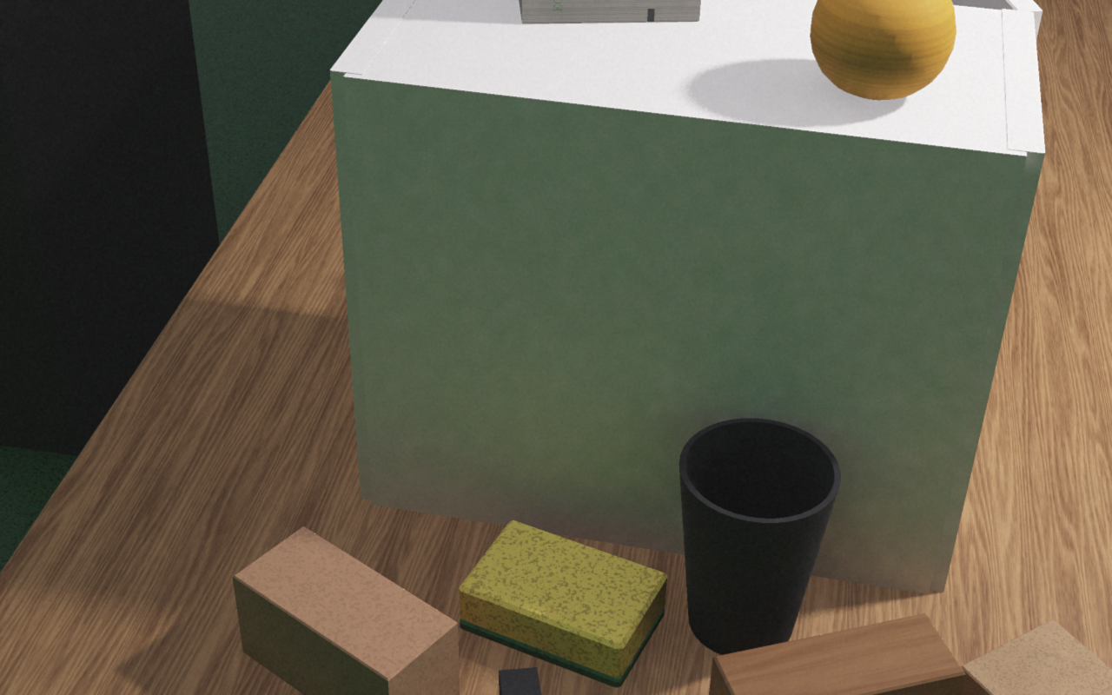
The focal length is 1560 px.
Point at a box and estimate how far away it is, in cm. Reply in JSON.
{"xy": [341, 625], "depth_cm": 72.1}
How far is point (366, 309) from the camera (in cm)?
79.0
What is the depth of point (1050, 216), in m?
1.136
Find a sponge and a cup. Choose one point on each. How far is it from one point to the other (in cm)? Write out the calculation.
Sponge: at (563, 602), depth ~ 76.8 cm
Cup: at (750, 553), depth ~ 72.6 cm
Difference across the image ~ 9.2 cm
Depth difference = 76.8 - 72.6 = 4.2 cm
Distance = sqrt(difference across the image**2 + depth difference**2) = sqrt(9.2**2 + 4.2**2) = 10.1 cm
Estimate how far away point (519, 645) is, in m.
0.778
